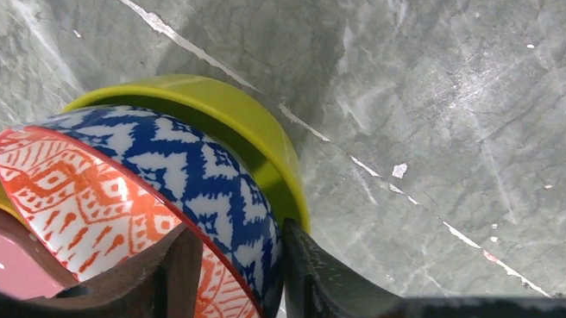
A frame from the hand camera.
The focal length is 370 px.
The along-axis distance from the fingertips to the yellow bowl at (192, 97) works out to 16 millimetres.
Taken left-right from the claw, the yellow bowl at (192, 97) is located 15 millimetres to the left.
